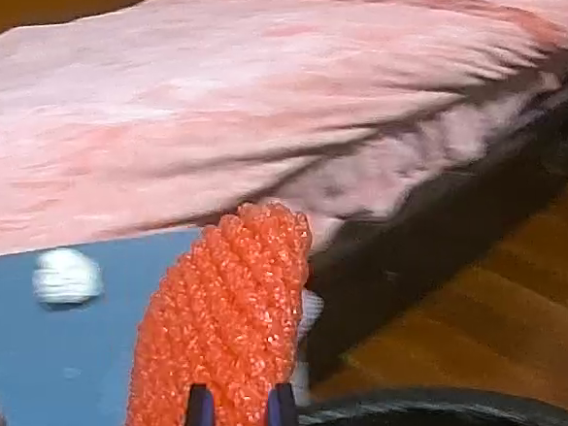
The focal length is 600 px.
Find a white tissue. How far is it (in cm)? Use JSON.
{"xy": [67, 277], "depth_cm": 50.5}
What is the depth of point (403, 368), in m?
1.05
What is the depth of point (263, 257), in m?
0.15
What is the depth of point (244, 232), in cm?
16.5
